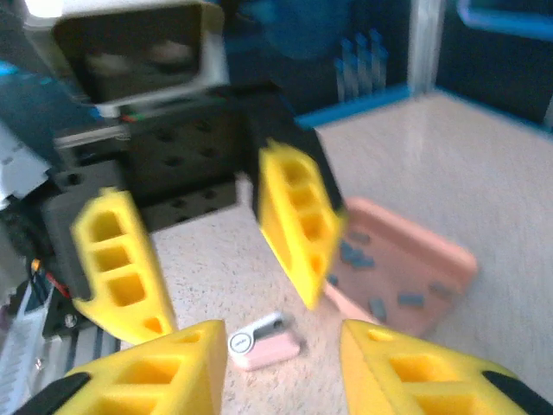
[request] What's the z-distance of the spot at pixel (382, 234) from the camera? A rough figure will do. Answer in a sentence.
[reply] From where the picture was taken, the spot at pixel (382, 234) is about 17 inches away.
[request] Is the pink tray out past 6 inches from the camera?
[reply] Yes.
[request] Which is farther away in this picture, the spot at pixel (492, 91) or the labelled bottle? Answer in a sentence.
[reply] There isn't a labelled bottle in this view.
